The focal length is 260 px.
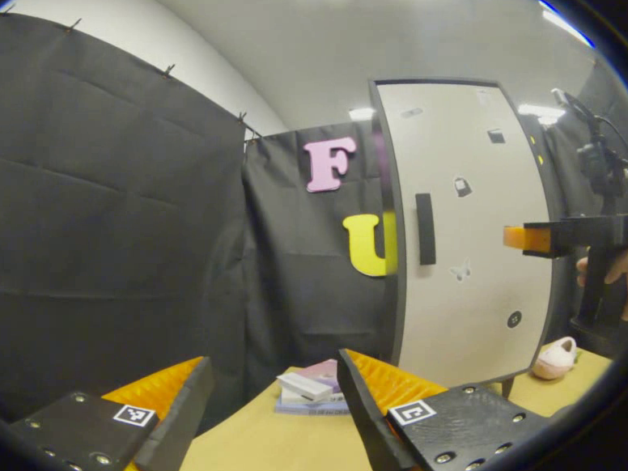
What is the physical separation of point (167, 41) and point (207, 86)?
552 mm

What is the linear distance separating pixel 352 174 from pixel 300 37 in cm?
171.4

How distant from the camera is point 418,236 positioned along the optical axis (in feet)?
1.569

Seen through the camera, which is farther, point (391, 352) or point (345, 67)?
point (345, 67)

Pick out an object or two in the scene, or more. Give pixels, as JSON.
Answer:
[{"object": "table", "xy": [269, 452]}]

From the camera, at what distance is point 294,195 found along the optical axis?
1254mm

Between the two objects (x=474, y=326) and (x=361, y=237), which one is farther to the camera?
(x=361, y=237)

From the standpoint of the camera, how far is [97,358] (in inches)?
18.10

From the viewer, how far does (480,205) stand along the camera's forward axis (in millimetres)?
468

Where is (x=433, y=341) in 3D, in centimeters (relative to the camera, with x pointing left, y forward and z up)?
(-24.8, 44.2, -23.8)

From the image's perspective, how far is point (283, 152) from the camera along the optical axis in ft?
4.445

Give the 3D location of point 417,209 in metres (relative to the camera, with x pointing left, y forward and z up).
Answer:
(-0.206, 0.481, 0.055)

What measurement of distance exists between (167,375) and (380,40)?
2.737 meters

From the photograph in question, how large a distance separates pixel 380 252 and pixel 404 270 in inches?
24.58

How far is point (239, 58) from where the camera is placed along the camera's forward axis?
1848mm

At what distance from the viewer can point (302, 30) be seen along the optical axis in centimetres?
156.7

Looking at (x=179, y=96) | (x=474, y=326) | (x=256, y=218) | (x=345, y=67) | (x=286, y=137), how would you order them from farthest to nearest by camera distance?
(x=345, y=67), (x=286, y=137), (x=256, y=218), (x=179, y=96), (x=474, y=326)

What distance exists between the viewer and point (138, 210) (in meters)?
0.689
